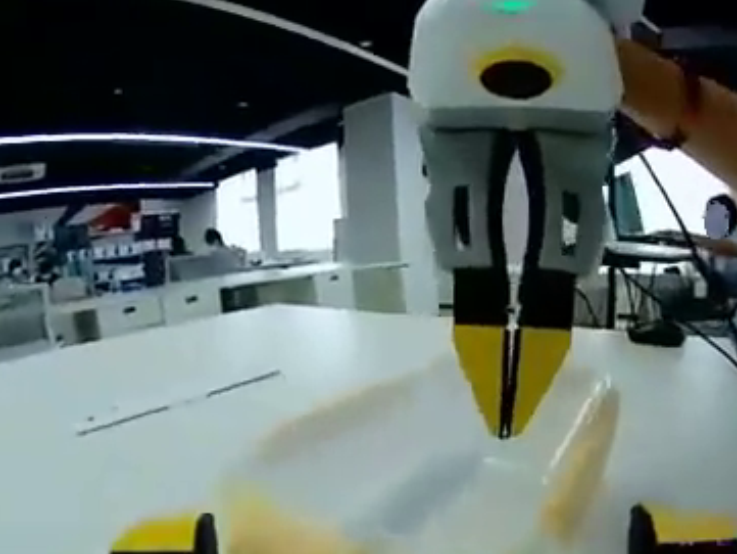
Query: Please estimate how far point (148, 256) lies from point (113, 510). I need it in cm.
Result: 316.6 centimeters
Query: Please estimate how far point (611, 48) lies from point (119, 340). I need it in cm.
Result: 105.8 centimeters
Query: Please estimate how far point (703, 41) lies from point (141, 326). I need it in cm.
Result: 493.5 centimeters
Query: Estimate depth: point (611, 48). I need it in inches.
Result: 4.4 inches
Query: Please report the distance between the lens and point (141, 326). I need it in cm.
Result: 216.1 centimeters
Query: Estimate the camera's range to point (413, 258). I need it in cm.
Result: 443.1 centimeters
